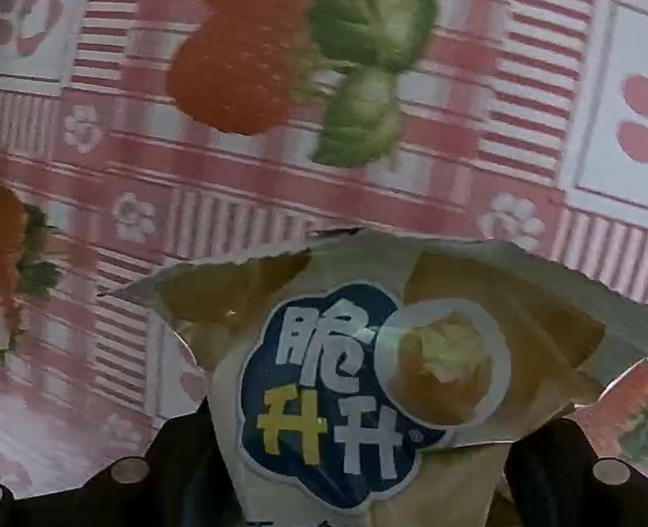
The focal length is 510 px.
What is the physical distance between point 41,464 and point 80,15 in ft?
0.907

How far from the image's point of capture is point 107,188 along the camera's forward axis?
0.225m

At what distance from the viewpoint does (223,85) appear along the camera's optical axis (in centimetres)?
20.2

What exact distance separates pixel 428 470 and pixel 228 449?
0.107ft

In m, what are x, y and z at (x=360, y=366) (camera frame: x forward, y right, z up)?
(0.079, 0.006, -0.016)

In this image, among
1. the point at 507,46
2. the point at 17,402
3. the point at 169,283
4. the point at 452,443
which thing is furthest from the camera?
the point at 17,402

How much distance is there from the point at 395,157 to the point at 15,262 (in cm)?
21.4

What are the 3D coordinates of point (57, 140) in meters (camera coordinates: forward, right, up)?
(0.227, -0.134, 0.059)

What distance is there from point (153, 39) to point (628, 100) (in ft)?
0.660

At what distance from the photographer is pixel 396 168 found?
0.193 metres

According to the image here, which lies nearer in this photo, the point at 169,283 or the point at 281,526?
the point at 281,526

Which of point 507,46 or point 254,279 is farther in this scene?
point 507,46

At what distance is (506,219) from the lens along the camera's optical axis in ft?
0.618

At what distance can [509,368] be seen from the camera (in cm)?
7.9

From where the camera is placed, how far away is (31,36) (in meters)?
0.219

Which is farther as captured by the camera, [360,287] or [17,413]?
[17,413]

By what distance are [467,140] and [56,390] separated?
0.255 meters

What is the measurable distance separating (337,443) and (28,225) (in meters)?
0.236

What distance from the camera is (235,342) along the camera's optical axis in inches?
3.54

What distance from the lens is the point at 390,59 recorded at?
0.605ft

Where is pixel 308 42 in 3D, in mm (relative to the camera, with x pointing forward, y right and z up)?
(190, -7, 87)

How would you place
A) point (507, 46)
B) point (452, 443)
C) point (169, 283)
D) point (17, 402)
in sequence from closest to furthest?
point (452, 443) → point (169, 283) → point (507, 46) → point (17, 402)

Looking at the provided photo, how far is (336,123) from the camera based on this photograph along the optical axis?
19.5 cm
